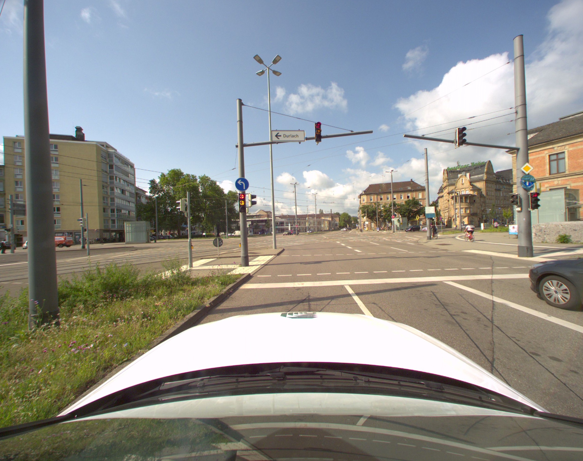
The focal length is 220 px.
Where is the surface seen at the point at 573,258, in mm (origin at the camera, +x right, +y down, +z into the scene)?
(5116, 532, 4009)

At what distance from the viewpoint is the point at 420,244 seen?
20.7 meters

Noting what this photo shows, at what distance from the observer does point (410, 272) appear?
7684 millimetres

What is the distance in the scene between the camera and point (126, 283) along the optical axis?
18.7 feet

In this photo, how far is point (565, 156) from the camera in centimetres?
2521

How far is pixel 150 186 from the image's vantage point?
6185 centimetres

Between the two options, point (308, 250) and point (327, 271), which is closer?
point (327, 271)

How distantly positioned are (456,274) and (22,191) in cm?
7457

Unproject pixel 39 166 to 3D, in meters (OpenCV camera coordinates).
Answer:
(-3.87, -0.94, 3.30)

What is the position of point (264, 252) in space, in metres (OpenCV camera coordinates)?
(-2.09, 1.52, 14.62)

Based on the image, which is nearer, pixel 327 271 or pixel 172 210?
pixel 327 271

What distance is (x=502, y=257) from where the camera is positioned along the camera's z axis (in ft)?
36.4

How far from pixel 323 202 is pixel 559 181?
2782 centimetres

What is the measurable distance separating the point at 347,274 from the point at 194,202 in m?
61.0

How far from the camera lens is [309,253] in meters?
15.0

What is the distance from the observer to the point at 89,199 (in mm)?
49152

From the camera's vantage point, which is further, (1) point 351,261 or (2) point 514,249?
(2) point 514,249

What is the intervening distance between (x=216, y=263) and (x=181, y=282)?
498cm

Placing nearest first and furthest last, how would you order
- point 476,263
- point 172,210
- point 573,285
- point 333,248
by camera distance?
point 573,285 < point 476,263 < point 333,248 < point 172,210

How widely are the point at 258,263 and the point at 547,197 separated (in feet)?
91.0

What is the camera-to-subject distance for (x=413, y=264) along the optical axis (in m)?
9.43

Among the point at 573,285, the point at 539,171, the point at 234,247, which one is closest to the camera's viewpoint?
the point at 573,285

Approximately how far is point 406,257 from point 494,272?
4.20 meters
